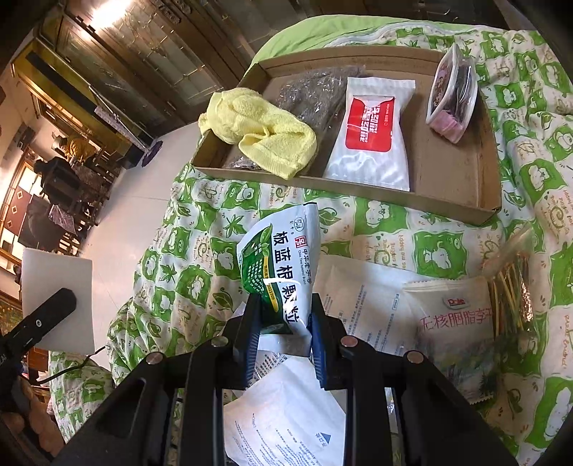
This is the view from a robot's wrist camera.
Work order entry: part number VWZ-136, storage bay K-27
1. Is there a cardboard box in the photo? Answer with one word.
Yes
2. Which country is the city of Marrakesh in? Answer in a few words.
Morocco
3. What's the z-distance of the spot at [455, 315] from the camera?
Its depth is about 9.9 centimeters.
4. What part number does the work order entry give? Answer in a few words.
VWZ-136
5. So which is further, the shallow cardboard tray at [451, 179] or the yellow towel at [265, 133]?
I'd go with the yellow towel.
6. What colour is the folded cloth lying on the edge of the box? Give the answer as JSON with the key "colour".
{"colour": "yellow"}
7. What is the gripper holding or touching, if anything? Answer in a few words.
A green-and-white packet
